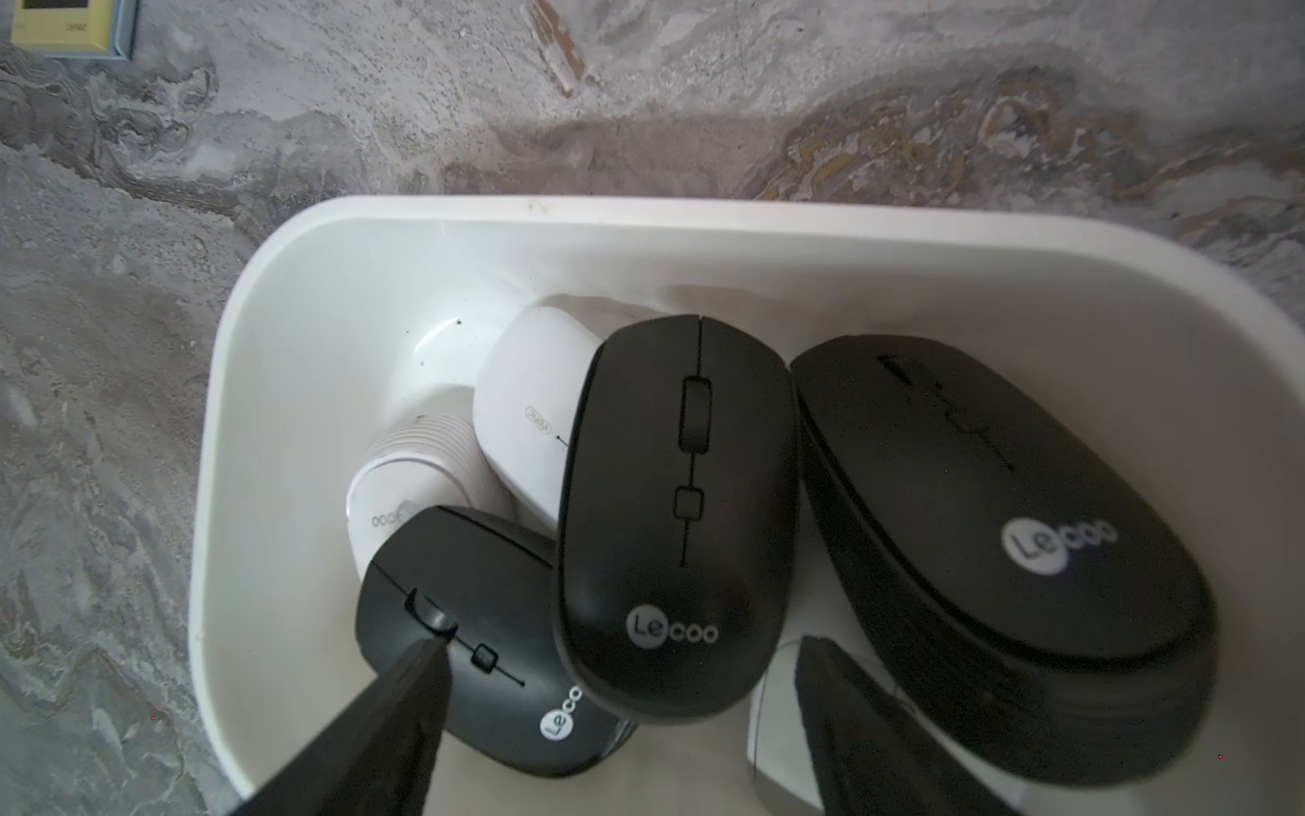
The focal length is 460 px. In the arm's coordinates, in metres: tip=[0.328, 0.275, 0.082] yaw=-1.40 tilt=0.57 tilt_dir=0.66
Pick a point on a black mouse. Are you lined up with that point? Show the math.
Black mouse: at (677, 519)
Where the gripper would land: (632, 657)
Gap right in the image ≈ 0.009 m
Gap up in the image ≈ 0.027 m
Image right, in the arm's axes = (cos(yaw), sin(yaw)) = (cos(-1.40), sin(-1.40)) = (0.170, -0.985)
Image up, in the arm's axes = (-sin(yaw), cos(yaw)) = (0.985, 0.170)
Move = gap right · image right + gap up · image up = 0.009 · (0.170, -0.985) + 0.027 · (0.985, 0.170) = (0.028, -0.004) m
Target = tip + move = (0.328, 0.275) + (0.028, -0.004) = (0.356, 0.271) m
Distance to move = √(0.028² + (-0.004)²) = 0.028 m
Lined up (within 0.02 m)? 0.028 ≥ 0.02, so no
